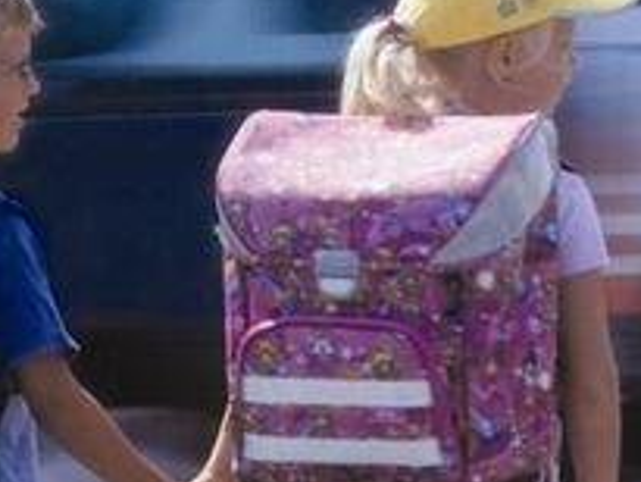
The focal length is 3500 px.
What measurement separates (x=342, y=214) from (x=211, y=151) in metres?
2.55

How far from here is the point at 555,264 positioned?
4594 mm

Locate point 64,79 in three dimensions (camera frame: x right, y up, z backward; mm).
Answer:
(-525, 330, -7158)

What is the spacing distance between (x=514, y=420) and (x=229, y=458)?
1.45 feet

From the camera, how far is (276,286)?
4.60 metres

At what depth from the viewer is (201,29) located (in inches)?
286

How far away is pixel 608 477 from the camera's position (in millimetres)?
4728

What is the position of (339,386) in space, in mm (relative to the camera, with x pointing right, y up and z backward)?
(24, -189, -4539)

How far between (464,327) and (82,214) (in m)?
2.59

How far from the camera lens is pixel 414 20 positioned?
190 inches

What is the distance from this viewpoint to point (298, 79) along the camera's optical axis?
7.20 m

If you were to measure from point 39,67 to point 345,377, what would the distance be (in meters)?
2.75

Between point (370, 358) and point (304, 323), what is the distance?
0.11 m

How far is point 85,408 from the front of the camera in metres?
4.65

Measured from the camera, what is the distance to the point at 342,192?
14.9ft

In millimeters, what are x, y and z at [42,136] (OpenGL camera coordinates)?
(-563, 212, -7067)

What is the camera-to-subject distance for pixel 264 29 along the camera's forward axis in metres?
7.28
